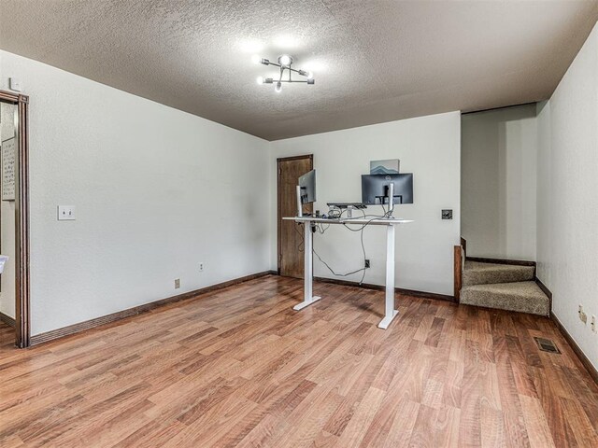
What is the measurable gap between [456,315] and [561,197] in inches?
59.1

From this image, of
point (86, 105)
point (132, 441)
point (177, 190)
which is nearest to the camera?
point (132, 441)

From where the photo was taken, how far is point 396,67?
8.28ft

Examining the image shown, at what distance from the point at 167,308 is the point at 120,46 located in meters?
2.60

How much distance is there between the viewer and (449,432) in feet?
4.90

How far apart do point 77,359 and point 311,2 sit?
2949 mm

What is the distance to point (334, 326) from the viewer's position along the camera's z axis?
9.48 ft

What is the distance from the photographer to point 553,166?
2.97 meters

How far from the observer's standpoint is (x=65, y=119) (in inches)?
104

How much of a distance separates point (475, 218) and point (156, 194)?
4.36 metres

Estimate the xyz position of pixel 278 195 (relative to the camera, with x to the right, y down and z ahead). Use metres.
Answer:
(-0.35, -0.49, 5.11)

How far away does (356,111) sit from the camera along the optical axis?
144 inches

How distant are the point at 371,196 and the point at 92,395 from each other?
282cm

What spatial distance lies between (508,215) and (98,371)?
4.92 m

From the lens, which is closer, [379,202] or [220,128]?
[379,202]

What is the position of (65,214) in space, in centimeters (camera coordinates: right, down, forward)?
(-209, -9, 265)

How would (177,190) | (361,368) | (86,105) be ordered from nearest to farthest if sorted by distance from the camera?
(361,368), (86,105), (177,190)

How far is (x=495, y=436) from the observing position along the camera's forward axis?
147cm

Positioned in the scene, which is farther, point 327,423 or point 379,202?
point 379,202

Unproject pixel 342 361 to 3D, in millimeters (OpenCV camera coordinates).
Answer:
(325, 1032, 2215)

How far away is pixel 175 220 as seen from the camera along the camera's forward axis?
3629 millimetres

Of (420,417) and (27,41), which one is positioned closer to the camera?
(420,417)

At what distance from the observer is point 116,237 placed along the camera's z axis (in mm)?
3035
